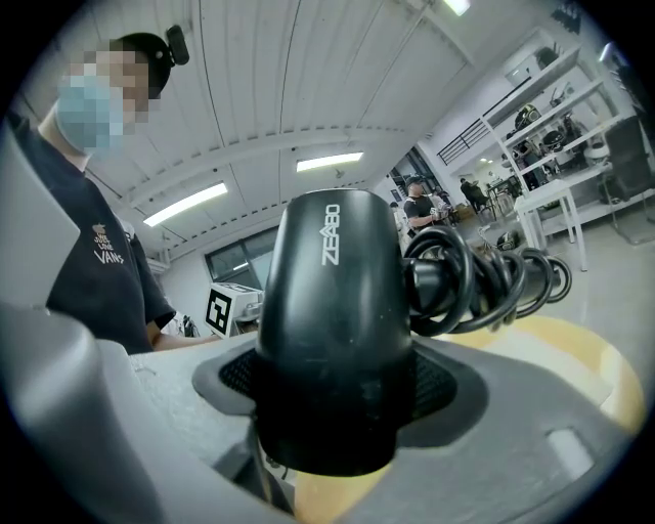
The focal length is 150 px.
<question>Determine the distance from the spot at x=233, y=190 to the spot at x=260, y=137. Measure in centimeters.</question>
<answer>110 centimeters</answer>
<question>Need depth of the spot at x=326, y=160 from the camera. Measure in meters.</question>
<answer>2.13 meters</answer>
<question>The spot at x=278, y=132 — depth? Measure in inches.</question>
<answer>66 inches</answer>
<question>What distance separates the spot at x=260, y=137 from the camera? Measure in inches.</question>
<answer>64 inches</answer>
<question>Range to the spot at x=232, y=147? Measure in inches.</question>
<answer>59 inches</answer>
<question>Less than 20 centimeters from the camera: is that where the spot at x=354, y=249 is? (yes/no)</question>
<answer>yes</answer>
